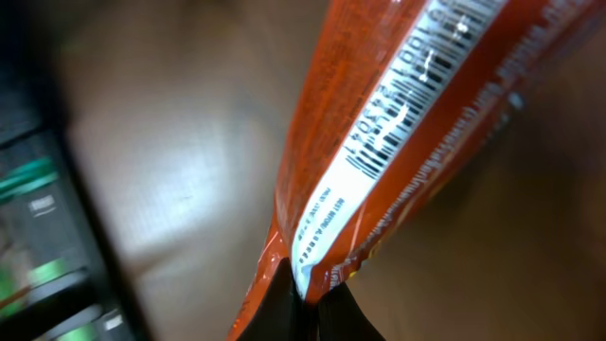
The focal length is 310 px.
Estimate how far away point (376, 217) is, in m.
0.062
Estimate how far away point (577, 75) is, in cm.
24.2
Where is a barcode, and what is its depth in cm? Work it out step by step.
Location: (453, 23)
Opposite edges: (393, 58), (441, 92)
Size in pixels = √((441 − 393)² + (92 − 58)²) = 59 px
Actual size ≈ 1.0 cm
Depth = focal length × actual size ÷ size in pixels = 310 × 1.0 ÷ 59 = 5.3 cm
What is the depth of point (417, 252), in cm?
25.9
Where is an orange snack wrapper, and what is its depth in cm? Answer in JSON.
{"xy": [426, 62], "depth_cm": 5.2}
